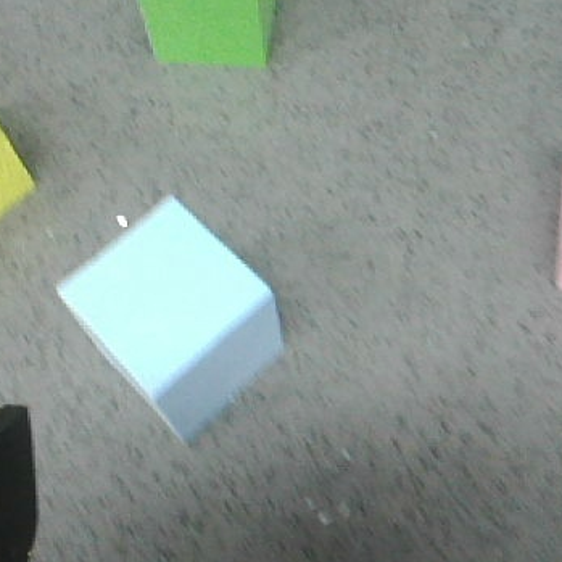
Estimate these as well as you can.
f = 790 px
the blue block near (171, 305) physical width ... 8 cm.
the blue block near (171, 305) depth value ... 30 cm.
